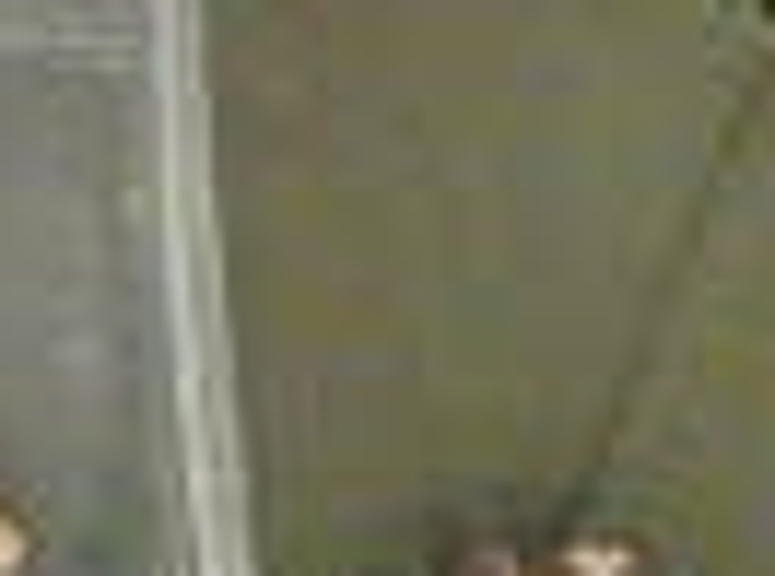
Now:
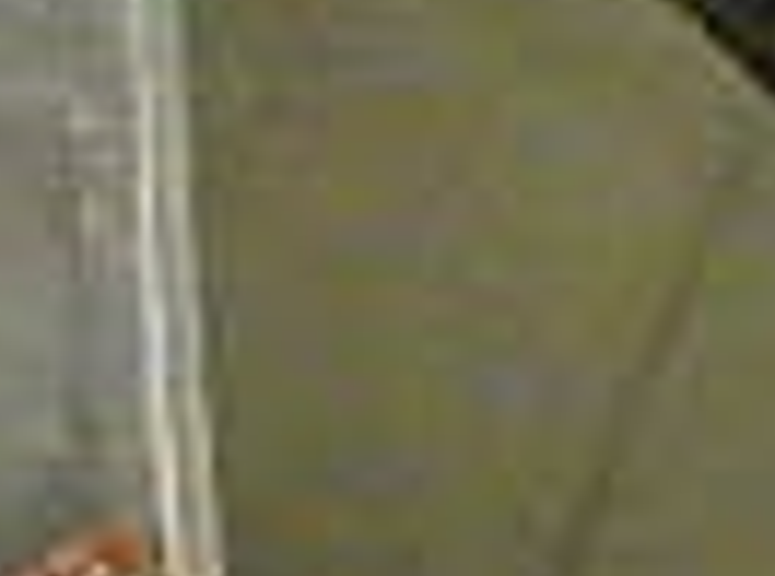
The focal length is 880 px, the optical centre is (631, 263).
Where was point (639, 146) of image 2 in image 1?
[654, 74]
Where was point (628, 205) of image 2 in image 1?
[643, 130]
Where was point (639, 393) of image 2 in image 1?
[659, 309]
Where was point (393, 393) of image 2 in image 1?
[419, 309]
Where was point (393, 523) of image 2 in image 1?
[420, 432]
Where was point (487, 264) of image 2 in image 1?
[507, 187]
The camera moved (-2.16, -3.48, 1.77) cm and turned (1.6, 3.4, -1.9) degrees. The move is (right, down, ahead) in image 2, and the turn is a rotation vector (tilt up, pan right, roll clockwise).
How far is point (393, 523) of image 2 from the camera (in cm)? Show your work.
Match in image 1: (420, 432)
Lens distortion: too large to triangulate
Depth by eye ~ 43.9 cm
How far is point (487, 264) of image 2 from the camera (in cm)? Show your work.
Match in image 1: (507, 187)
Lens distortion: small
Without the rotation = (507, 187) rotated by (-1.6, -3.4, 1.9) degrees = (456, 206)
Parallax in y = 206 - 264 = -58 px
Pixels from centre = 206 - 263 = -57 px
Depth = (focal length * move down - pixels from centre * move ahead) / parallax = (880 * (-3.48) - (-57) * 1.77) / (-58) = (-3062.4 - (-100.89)) / (-58) = -2961.51 / (-58) = 51.1 cm
